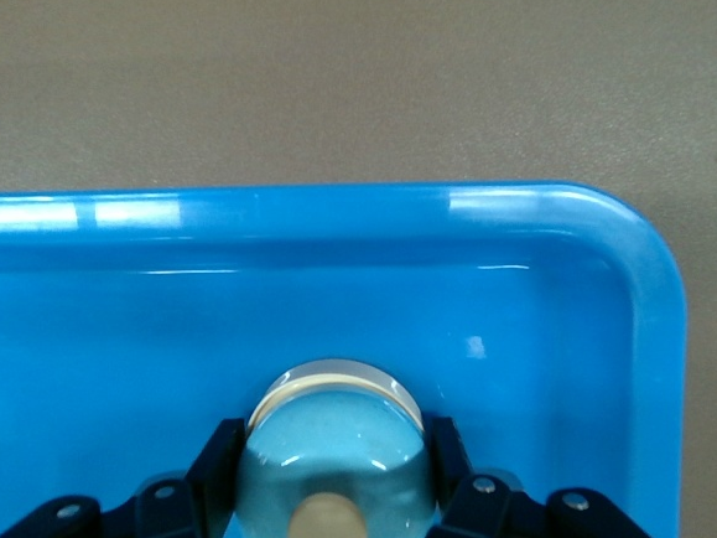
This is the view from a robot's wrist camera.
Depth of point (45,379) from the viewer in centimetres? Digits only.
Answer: 16.3
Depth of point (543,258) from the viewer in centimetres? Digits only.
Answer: 14.3
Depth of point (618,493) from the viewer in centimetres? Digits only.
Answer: 13.3
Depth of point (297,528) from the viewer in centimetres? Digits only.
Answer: 11.9
